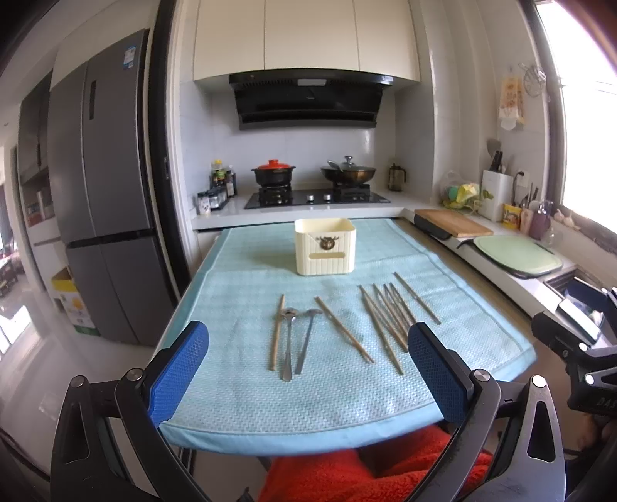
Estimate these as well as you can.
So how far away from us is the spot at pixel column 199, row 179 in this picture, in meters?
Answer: 1.163 m
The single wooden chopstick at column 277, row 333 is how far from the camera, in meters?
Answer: 0.457 m
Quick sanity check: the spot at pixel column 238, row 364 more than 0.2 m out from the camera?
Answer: yes
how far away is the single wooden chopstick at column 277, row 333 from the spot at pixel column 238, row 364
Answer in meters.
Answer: 0.104 m
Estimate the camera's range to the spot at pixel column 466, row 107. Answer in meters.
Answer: 0.909 m
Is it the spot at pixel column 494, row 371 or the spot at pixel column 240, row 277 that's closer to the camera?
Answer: the spot at pixel column 494, row 371
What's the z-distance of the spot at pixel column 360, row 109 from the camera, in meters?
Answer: 1.277 m
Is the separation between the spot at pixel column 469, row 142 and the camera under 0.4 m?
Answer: no
